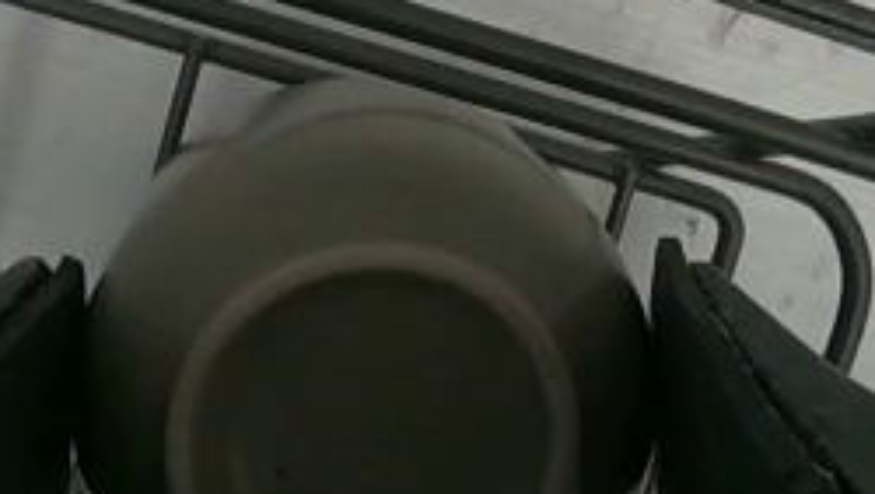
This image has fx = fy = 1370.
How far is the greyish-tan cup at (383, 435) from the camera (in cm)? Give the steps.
Actual size ~ 5.6 cm
Edge pixels: (81, 462), (650, 413)
Size in the image = sqrt((650 - 81)**2 + (462 - 413)**2) = 571 px
Distance = focal length * actual size / size in the image = 1370 * 5.6 / 571 = 13.4 cm
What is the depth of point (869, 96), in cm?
20.9
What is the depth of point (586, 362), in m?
0.130
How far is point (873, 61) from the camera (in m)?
0.208
